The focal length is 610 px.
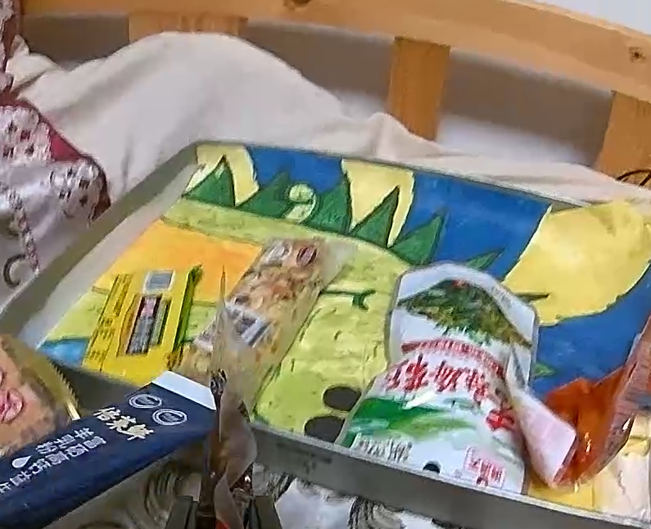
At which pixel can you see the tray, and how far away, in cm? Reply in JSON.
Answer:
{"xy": [422, 477], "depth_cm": 23.3}

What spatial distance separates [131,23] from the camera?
561mm

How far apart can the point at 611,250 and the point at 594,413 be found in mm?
170

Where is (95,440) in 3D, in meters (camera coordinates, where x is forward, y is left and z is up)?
(0.186, 0.076, -0.057)

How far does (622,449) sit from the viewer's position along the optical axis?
26.6 cm

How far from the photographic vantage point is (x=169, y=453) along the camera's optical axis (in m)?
0.190

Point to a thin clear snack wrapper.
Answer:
[229,448]

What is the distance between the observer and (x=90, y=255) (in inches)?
14.78

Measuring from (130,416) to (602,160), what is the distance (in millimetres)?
442

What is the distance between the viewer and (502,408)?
28.3 centimetres

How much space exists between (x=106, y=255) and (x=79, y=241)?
0.089ft

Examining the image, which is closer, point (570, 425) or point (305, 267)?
point (570, 425)

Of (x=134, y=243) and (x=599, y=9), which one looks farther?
(x=599, y=9)

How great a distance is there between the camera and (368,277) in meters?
0.386

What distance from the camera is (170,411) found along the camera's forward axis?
8.12 inches

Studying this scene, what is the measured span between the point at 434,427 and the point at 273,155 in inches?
10.71

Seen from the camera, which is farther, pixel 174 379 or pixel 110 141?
pixel 110 141

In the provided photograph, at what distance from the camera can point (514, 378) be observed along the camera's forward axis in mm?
272

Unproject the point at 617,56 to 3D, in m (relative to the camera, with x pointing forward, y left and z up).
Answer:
(0.441, -0.242, 0.176)
